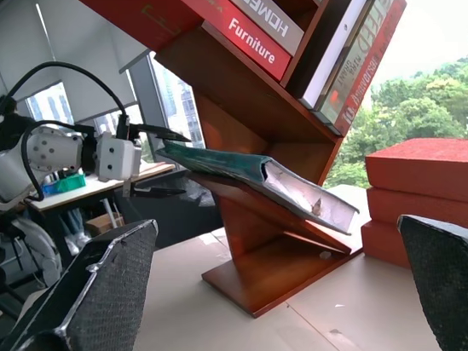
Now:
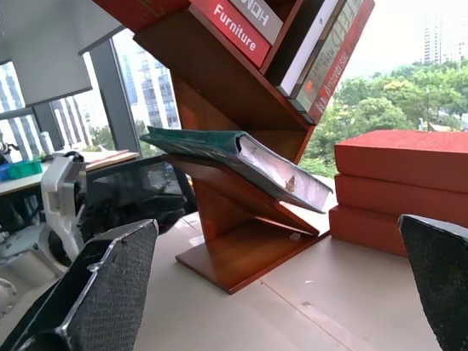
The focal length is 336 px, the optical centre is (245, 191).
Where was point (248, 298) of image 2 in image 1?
[273, 322]
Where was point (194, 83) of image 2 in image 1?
[217, 98]
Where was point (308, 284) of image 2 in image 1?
[337, 309]
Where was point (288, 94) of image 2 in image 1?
[312, 106]
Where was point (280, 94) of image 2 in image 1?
[303, 107]
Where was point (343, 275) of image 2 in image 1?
[376, 299]
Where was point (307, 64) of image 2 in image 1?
[331, 73]
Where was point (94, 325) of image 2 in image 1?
on the gripper
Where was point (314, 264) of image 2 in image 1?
[345, 286]
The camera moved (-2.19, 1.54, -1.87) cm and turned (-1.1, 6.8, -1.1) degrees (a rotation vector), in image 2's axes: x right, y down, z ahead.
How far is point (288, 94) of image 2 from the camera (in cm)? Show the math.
In image 1: (312, 106)
Lens distortion: small
Without the rotation = (312, 106) rotated by (1.1, -6.8, 1.1) degrees = (273, 101)
Disparity in x = 273 - 288 = -15 px
Pixels from centre = 273 - 245 = 28 px
Depth = (focal length × move right - pixels from centre × move ahead) / disparity = (336 × (-2.19) - 28 × (-1.87)) / (-15) = (-735.84 - (-52.36)) / (-15) = -683.48 / (-15) = 45.6 cm
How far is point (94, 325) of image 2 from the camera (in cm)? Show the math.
In image 1: it moves with the camera, so can't triangulate
Depth ≈ 6.4 cm
